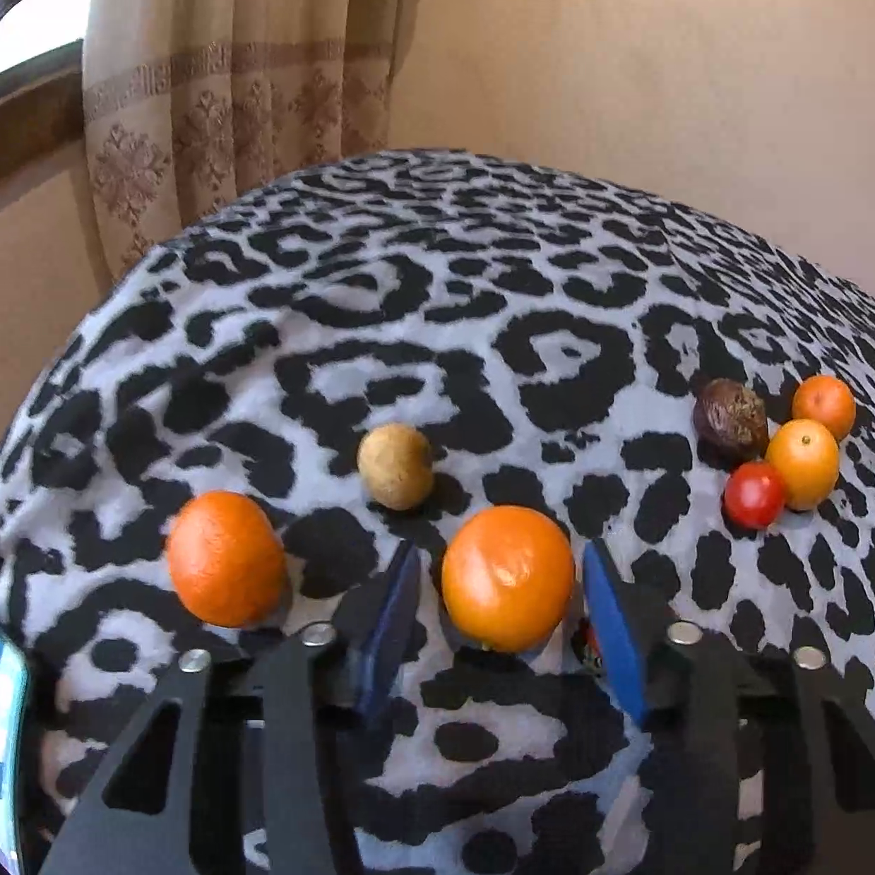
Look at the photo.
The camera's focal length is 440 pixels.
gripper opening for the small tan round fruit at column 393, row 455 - 2.3cm
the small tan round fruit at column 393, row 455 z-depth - 13.2cm
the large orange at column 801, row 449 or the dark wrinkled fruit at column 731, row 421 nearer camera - the large orange
